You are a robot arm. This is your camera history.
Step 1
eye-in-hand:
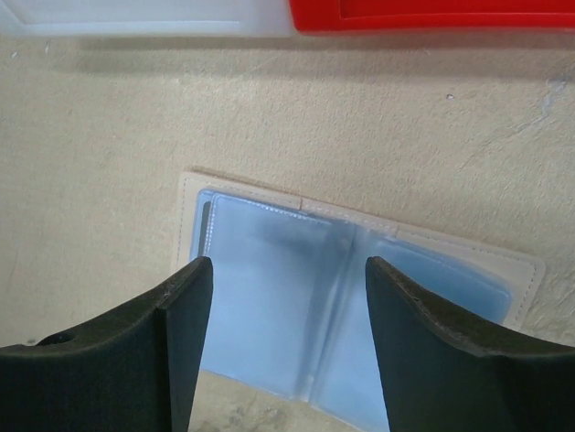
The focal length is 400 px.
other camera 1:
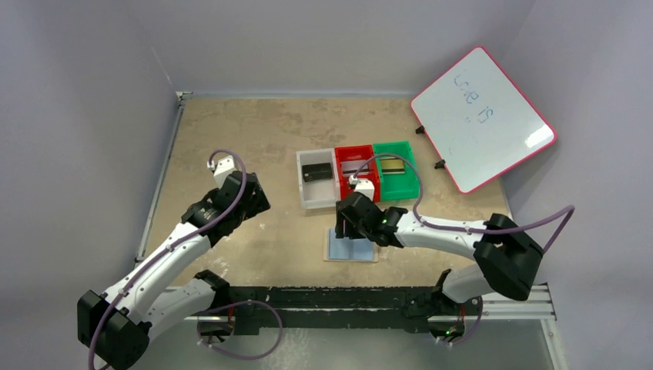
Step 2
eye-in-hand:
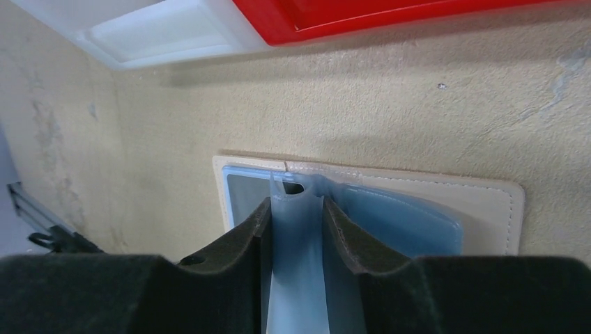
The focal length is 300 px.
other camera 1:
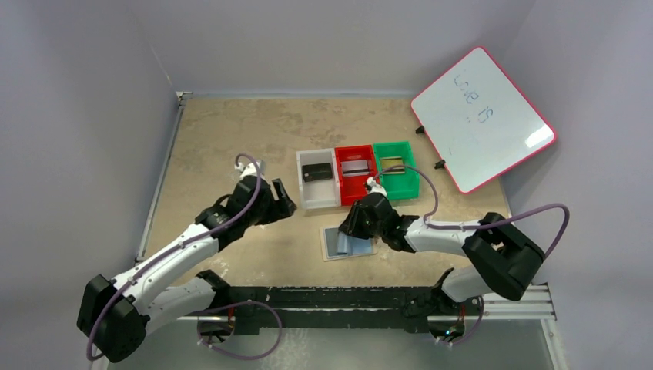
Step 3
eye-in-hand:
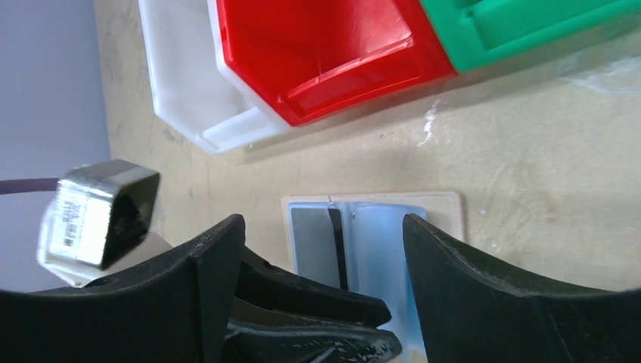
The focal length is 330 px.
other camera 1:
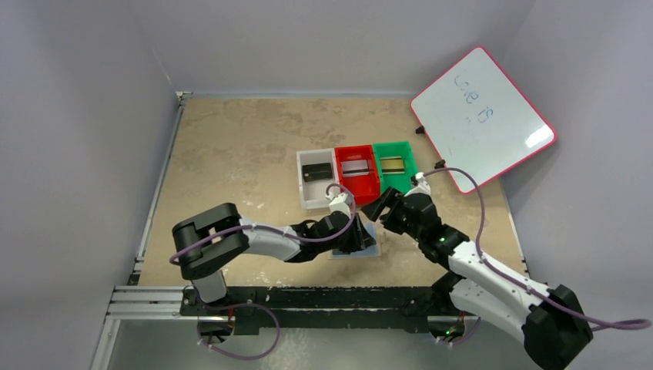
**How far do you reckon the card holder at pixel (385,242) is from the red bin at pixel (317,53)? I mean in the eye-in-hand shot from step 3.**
About 14.7 centimeters.

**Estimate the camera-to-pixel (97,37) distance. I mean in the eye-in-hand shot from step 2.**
Roughly 15.2 centimeters.

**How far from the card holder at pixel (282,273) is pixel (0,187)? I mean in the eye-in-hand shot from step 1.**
I get 16.6 centimeters.

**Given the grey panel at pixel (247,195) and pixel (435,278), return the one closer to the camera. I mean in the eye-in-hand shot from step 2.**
That would be pixel (435,278).

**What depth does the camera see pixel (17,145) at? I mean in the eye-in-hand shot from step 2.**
Somewhere near 46.0 centimeters.

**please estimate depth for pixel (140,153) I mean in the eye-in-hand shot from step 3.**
Pixel (140,153) sits about 53.2 centimeters away.

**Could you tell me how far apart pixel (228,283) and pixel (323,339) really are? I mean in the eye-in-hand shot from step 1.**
Close to 5.4 centimeters.

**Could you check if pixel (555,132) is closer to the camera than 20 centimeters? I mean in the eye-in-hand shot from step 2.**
Yes.

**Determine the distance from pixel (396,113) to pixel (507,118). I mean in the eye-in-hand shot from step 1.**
My estimate is 4.1 centimeters.

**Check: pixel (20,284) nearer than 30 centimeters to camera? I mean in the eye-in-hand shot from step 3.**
No.

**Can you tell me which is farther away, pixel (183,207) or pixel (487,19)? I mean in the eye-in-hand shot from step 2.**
Pixel (183,207) is the more distant one.

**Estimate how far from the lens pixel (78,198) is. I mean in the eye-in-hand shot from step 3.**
13.6 centimeters or so.

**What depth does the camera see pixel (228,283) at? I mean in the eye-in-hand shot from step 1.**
About 19.6 centimeters.

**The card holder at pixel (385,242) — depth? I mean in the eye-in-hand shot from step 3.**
It's 22.7 centimeters away.

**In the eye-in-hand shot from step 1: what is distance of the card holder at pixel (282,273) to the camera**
The card holder at pixel (282,273) sits about 18.7 centimeters away.

